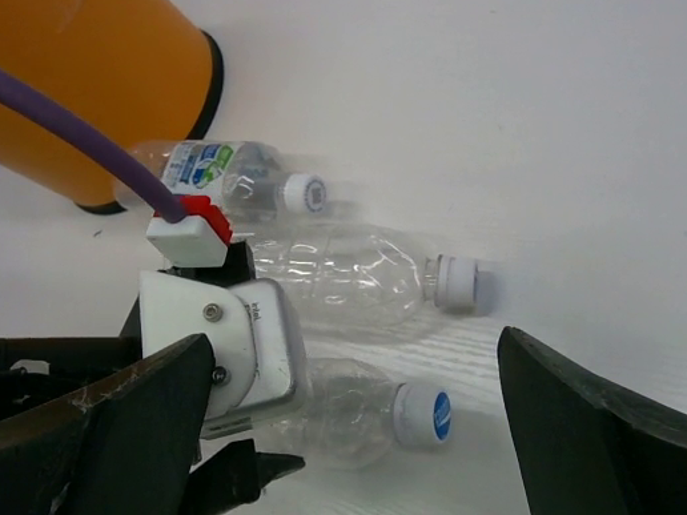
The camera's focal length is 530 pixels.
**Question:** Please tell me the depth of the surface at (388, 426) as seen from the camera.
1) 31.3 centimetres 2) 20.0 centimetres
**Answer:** 1

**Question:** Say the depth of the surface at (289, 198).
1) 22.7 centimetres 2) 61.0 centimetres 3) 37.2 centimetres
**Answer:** 3

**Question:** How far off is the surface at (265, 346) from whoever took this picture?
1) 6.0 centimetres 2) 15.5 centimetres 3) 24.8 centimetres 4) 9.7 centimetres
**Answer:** 2

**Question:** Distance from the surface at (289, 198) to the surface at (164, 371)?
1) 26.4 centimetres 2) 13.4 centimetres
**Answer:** 1

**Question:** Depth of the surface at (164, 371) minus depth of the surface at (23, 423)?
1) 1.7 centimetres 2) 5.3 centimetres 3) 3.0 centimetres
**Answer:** 3

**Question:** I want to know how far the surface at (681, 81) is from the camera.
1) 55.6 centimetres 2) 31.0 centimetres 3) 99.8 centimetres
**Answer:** 2

